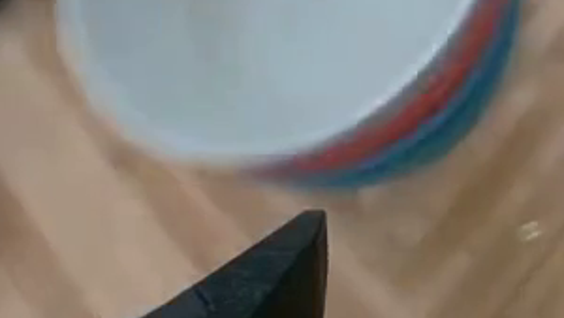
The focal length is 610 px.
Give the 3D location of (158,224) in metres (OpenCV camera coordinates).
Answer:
(-0.100, 0.055, 0.543)

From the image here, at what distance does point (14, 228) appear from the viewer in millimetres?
611

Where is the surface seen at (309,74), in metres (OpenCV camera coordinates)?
(0.011, -0.032, 0.231)

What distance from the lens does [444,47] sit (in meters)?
0.18

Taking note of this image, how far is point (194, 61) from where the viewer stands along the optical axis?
9.59 inches

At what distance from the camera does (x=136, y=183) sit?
0.57 metres

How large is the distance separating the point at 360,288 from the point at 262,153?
281 millimetres

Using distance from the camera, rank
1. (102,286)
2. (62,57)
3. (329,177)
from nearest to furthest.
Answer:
(329,177) → (102,286) → (62,57)

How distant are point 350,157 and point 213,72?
7.2 centimetres

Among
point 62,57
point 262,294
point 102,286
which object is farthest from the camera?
point 62,57

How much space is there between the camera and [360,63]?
0.728 ft

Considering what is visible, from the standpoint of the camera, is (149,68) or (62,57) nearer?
(149,68)

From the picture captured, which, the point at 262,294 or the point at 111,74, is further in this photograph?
the point at 111,74

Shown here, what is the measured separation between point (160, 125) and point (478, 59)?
0.11 metres

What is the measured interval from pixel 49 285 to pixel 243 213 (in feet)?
0.62

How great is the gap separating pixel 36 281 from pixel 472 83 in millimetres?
488

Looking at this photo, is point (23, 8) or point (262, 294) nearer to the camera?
point (262, 294)

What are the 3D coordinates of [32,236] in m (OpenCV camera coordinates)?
(-0.218, 0.068, 0.599)

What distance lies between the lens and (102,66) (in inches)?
8.82

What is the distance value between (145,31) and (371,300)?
0.28 metres

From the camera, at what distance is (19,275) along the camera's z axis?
0.59 meters

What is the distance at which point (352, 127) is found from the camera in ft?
0.60

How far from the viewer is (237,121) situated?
225 millimetres
